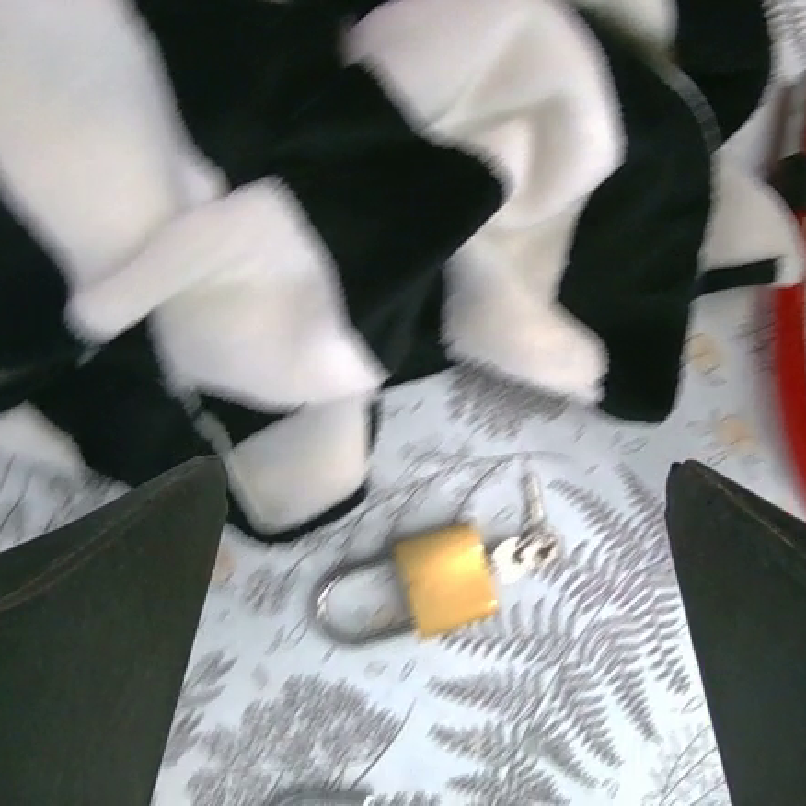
Straight-line range from the fingertips to the brass padlock at (440, 565): fifteen centimetres.
